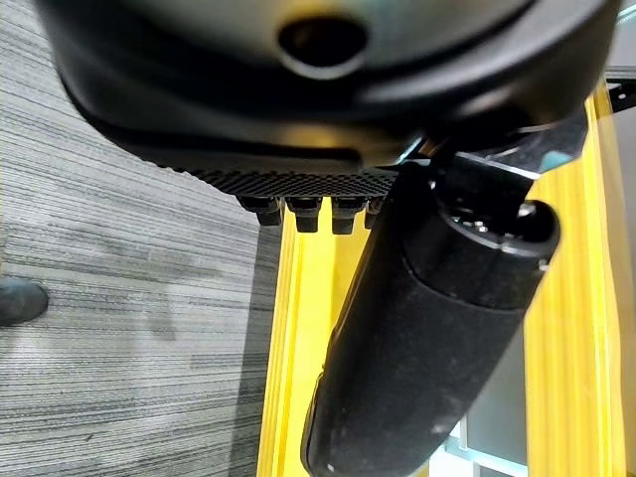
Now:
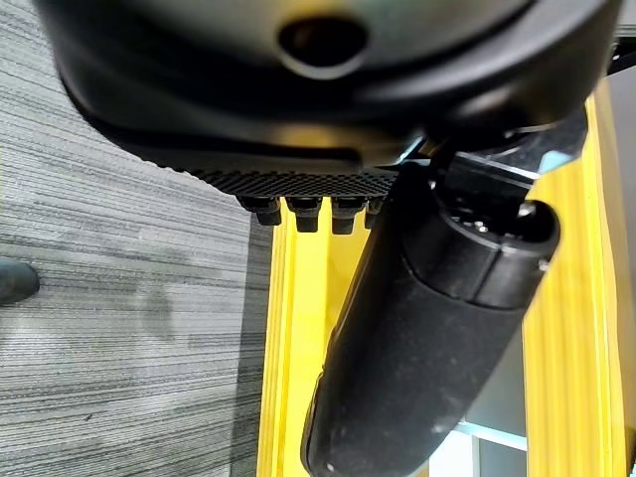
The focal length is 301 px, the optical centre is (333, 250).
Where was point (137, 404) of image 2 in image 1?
[137, 425]
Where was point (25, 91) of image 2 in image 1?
[45, 118]
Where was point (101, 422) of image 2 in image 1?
[101, 443]
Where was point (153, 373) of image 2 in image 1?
[154, 393]
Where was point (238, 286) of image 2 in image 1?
[243, 307]
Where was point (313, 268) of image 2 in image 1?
[317, 294]
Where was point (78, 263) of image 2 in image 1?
[87, 284]
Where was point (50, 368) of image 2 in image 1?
[53, 387]
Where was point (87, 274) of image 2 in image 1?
[96, 295]
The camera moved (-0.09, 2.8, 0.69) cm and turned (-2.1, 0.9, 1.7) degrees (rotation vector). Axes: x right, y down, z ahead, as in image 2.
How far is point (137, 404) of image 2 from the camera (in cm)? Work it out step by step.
Same point in image 1: (137, 425)
Lens distortion: small
Without the rotation = (137, 425) rotated by (2.1, -0.9, -1.7) degrees = (139, 418)
Parallax in y = 418 - 404 = 14 px
Pixels from centre = 418 - 250 = 168 px
Depth = (focal length * move down - pixels from centre * move ahead) / parallax = (301 * 2.8 - 168 * 0.69) / 14 = (842.8 - 115.92) / 14 = 726.88 / 14 = 51.9 cm
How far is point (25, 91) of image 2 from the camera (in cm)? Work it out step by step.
Same point in image 1: (45, 118)
Lens distortion: too large to triangulate
Depth by eye: about 46.1 cm
